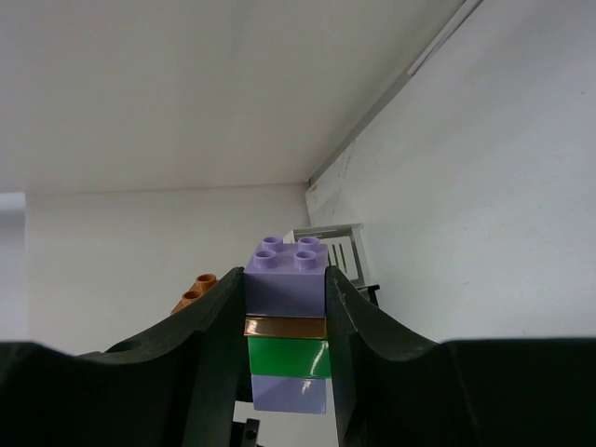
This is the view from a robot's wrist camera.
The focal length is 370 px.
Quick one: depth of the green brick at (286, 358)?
15.0 cm

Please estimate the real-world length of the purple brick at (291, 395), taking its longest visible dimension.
3.1 cm

